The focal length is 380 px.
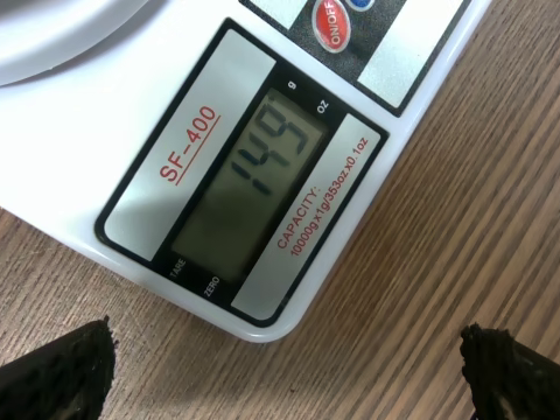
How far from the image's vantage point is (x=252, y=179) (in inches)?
4.13

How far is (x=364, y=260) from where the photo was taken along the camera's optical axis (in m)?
0.127

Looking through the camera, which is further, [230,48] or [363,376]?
[363,376]

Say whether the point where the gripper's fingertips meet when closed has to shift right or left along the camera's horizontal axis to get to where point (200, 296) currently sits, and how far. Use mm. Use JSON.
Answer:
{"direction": "left", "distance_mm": 26}

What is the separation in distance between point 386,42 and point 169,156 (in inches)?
2.72

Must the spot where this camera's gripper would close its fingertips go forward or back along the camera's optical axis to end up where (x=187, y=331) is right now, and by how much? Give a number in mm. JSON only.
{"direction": "forward", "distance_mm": 29}

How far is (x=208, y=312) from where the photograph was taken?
0.105m

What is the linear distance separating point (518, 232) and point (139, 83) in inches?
5.15

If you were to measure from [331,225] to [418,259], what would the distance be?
3.9cm

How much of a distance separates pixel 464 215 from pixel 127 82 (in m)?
0.113

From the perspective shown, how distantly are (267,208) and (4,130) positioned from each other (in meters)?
0.069

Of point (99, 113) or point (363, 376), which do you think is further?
point (363, 376)

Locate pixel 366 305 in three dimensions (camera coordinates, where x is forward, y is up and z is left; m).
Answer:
(0.127, -0.032, -0.030)

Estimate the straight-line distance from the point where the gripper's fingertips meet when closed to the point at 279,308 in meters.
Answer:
0.015

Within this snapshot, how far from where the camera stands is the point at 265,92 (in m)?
0.104

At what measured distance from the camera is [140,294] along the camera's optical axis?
124 millimetres

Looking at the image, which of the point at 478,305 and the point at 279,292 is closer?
the point at 279,292

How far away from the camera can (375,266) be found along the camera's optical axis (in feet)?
0.417

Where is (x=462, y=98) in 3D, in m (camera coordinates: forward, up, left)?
(0.128, 0.039, -0.063)

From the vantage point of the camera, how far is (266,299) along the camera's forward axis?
10.8 cm

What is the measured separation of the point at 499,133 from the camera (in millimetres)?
128

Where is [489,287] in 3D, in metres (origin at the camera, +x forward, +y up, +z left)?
(0.129, -0.027, -0.074)

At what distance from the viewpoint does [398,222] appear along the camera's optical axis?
0.127m

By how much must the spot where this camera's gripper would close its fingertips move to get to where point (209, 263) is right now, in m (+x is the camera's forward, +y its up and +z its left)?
(0.010, 0.019, 0.023)

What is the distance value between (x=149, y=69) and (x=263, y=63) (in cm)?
2.9
